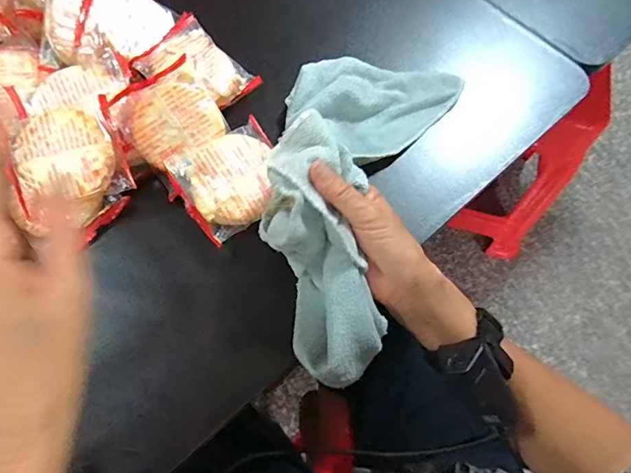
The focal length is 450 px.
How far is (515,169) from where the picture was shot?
4.338 ft

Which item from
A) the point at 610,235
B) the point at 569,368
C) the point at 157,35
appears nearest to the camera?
the point at 157,35

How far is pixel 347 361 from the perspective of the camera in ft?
1.084

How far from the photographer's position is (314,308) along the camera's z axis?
1.174ft

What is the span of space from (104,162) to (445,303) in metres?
0.300

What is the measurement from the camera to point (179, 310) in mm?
361

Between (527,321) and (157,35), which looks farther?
(527,321)

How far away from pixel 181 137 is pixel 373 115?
184mm

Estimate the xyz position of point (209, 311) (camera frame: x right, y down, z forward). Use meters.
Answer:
(-0.089, 0.063, 0.366)

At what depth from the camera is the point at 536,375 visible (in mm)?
351

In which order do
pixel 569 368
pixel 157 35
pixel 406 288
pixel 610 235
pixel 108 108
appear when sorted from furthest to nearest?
pixel 610 235
pixel 569 368
pixel 157 35
pixel 108 108
pixel 406 288

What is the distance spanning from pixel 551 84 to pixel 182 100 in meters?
0.381

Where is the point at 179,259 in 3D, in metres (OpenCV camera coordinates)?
(-0.118, 0.020, 0.378)

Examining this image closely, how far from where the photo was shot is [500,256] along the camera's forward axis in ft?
3.885

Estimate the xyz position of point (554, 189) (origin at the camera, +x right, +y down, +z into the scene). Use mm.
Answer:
(489, -96, 943)

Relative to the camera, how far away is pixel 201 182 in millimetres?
375

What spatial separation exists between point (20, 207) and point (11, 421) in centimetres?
8.9

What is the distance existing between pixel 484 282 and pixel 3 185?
46.14 inches

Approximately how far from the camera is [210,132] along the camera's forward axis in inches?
15.88

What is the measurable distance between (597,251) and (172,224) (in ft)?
4.071

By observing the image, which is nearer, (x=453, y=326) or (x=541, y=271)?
(x=453, y=326)

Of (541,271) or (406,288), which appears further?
(541,271)

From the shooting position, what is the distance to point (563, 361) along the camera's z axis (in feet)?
3.616
